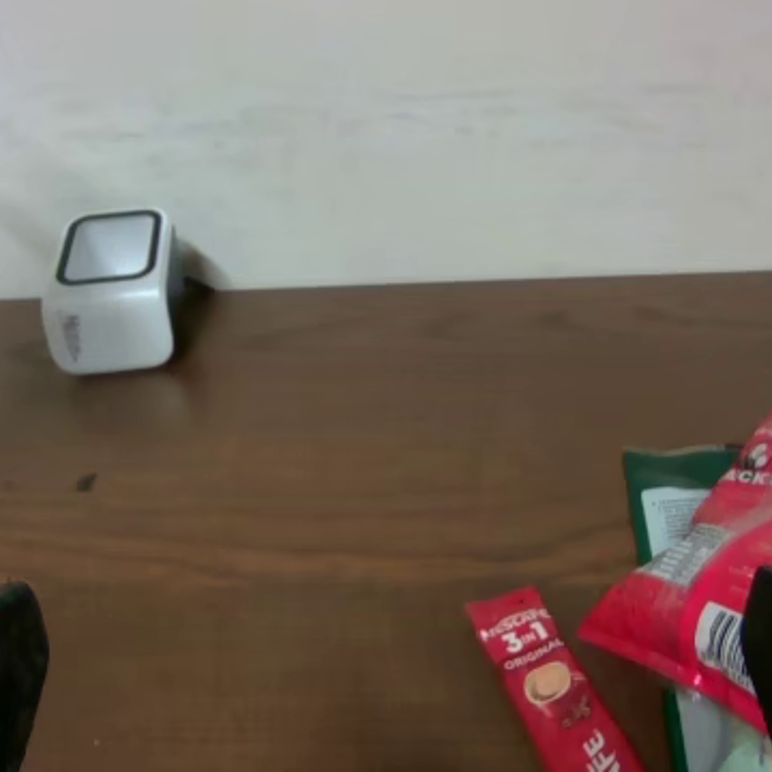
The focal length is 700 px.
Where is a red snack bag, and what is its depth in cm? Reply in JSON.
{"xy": [580, 738], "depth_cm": 23.9}
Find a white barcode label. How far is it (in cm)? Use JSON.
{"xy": [721, 620], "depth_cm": 23.1}
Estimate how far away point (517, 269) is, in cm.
61.0
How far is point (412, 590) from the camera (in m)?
0.318
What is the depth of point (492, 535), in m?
0.345
